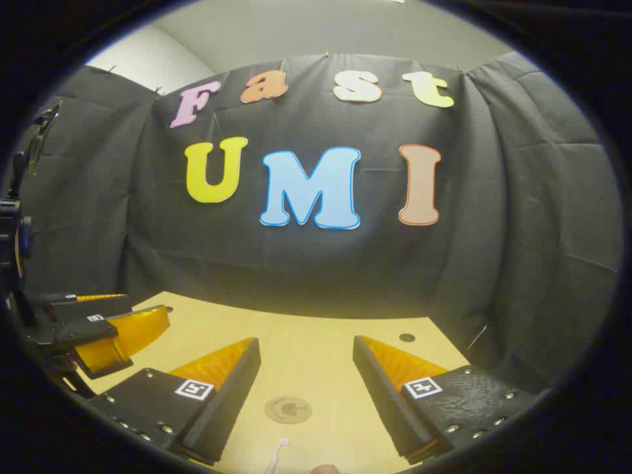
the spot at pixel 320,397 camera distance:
29.6 cm
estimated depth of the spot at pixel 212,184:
74.2 cm
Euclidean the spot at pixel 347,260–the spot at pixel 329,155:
39.6 cm
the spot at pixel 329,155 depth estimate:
65.3 cm
